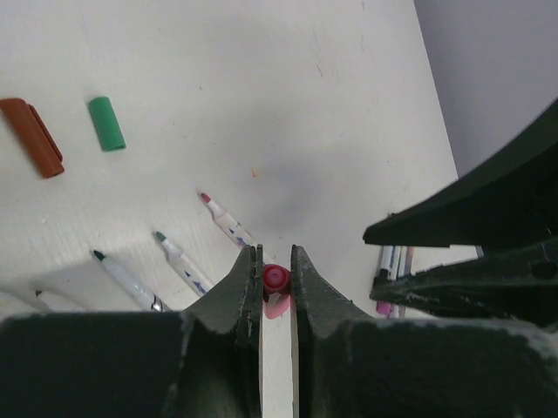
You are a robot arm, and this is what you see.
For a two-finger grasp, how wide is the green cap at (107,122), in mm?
Just about 14 mm.
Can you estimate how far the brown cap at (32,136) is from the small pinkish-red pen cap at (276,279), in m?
0.148 m
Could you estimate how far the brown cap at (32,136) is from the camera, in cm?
It's 17.3 cm away.
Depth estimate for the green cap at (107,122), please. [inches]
The camera is 7.8 in from the green cap at (107,122).
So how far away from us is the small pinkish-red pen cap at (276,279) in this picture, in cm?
It's 12.8 cm away.
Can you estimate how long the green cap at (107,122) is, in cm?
3.2 cm or so.
